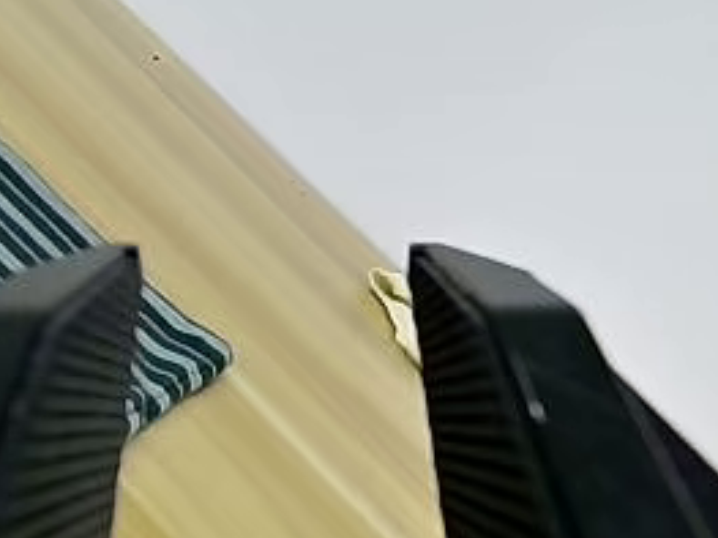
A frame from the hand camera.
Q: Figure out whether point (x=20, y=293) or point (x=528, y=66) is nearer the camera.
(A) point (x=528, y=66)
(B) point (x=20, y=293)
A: (B)
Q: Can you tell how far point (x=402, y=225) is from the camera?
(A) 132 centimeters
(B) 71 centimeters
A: (B)
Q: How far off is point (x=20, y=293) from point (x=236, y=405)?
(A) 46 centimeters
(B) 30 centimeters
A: (B)
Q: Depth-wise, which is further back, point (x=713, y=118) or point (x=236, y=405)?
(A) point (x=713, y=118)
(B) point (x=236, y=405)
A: (A)
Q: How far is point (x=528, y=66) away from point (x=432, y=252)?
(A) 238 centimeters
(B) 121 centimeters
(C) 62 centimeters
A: (C)
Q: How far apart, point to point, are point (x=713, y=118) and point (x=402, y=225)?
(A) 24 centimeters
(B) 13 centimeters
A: (A)
